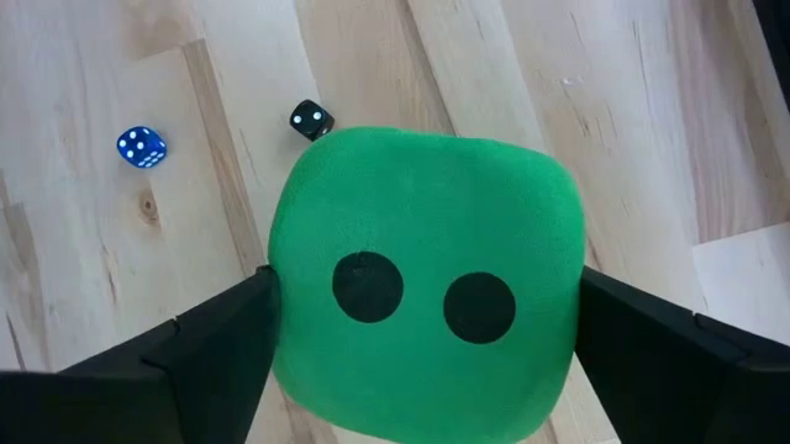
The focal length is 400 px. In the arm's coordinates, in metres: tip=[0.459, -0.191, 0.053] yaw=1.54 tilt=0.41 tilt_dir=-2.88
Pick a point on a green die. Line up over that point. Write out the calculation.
Green die: at (426, 278)
Where the gripper would land: (432, 289)
Gap right in the picture ≈ -0.001 m
Gap up in the picture ≈ 0.006 m
Picture right, in the arm's axes = (cos(yaw), sin(yaw)) = (cos(1.54), sin(1.54)) = (0.031, 1.000)
Picture up, in the arm's axes = (-sin(yaw), cos(yaw)) = (-1.000, 0.031)
Move = gap right × picture right + gap up × picture up = -0.001 × (0.031, 1.000) + 0.006 × (-1.000, 0.031) = (-0.006, -0.001) m
New position = tip + move = (0.459, -0.191) + (-0.006, -0.001) = (0.453, -0.192) m
Length of the move = √((-0.006)² + (-0.001)²) = 0.006 m
Lined up before the move (within 0.02 m)? 0.006 < 0.02, so yes
